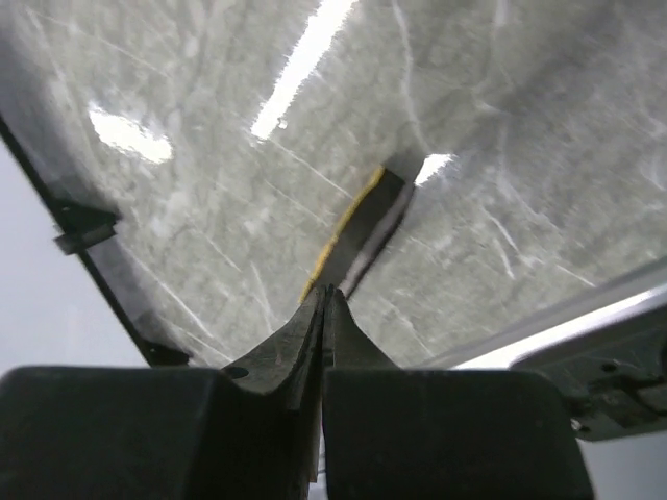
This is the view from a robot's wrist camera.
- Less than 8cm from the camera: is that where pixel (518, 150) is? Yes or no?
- no
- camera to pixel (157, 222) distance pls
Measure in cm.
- 24.6cm
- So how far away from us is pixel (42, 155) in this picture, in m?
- 0.242m
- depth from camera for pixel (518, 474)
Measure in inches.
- 1.1in
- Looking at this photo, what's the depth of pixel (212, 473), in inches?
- 1.3in
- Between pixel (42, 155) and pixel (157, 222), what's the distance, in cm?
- 7.9cm
